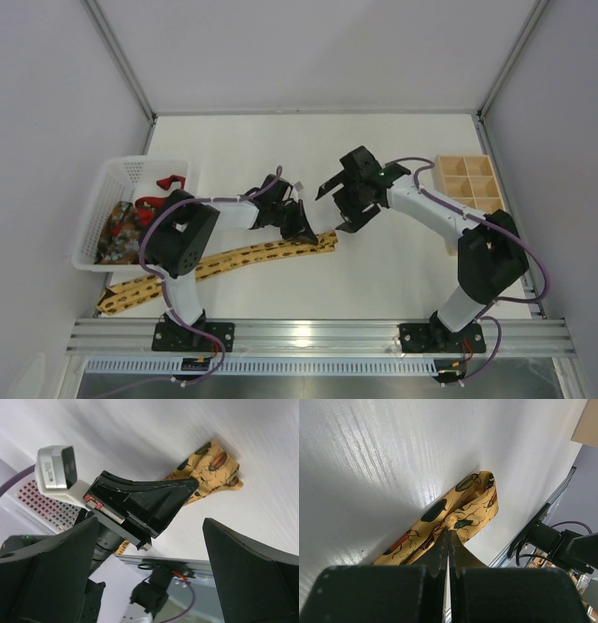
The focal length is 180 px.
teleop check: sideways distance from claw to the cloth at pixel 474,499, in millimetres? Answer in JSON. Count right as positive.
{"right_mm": 22}
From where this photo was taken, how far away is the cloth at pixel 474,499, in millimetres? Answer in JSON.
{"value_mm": 151}
